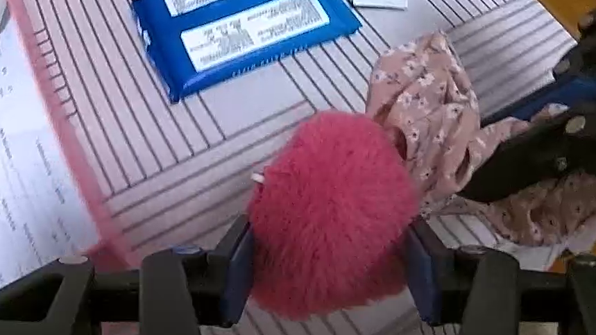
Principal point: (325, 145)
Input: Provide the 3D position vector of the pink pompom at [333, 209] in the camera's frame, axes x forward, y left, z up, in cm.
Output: (14.4, -0.2, -2.9)
